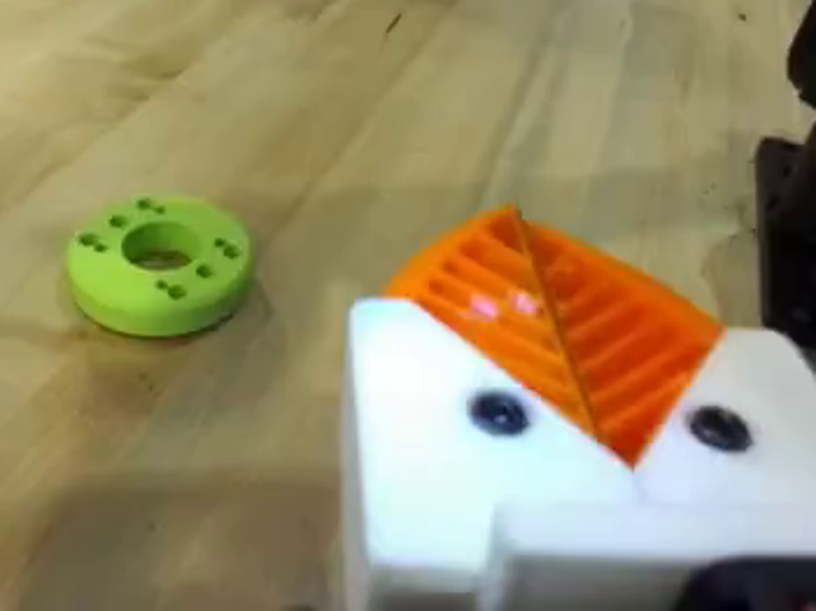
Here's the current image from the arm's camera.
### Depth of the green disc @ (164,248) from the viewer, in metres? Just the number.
0.428

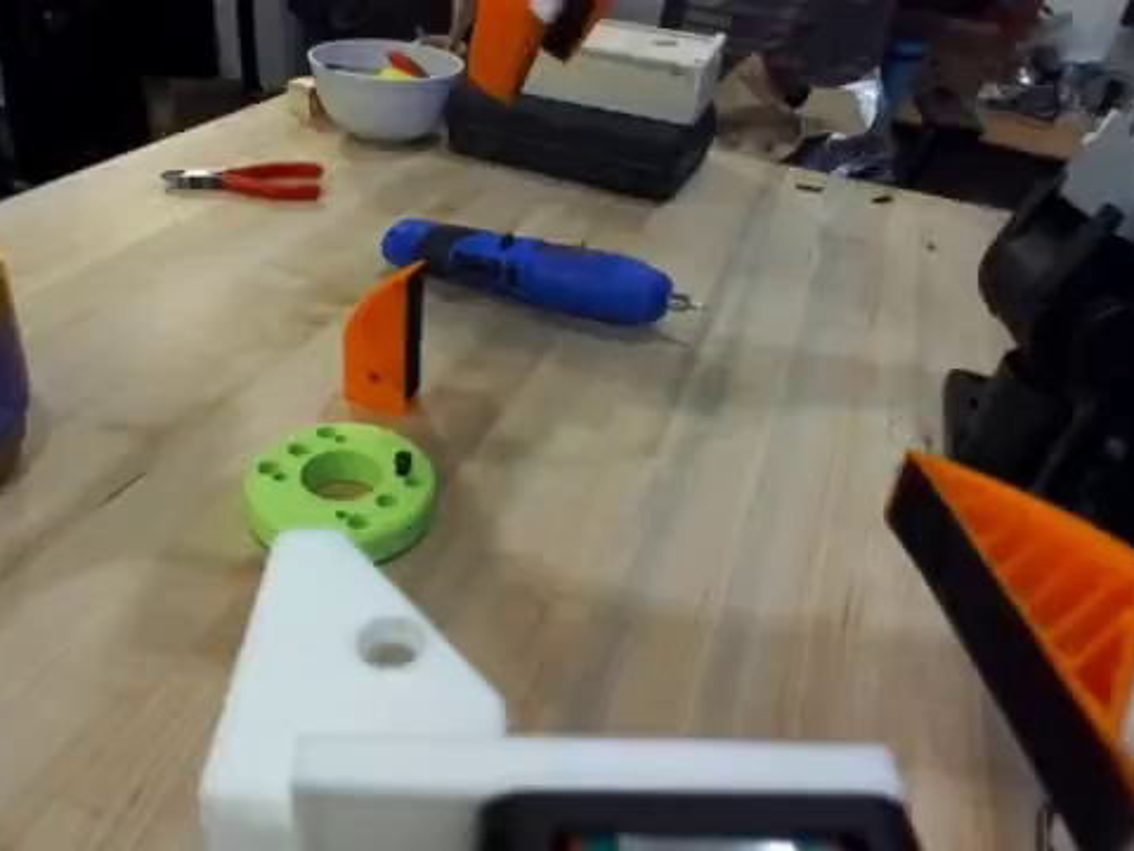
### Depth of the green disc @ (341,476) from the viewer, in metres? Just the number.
0.426

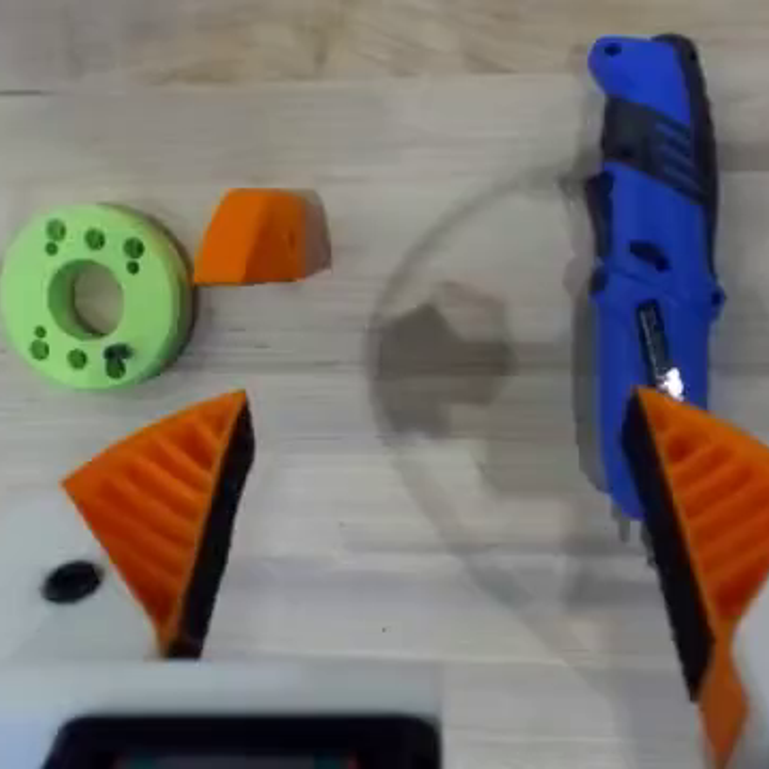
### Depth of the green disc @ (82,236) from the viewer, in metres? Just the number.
0.361

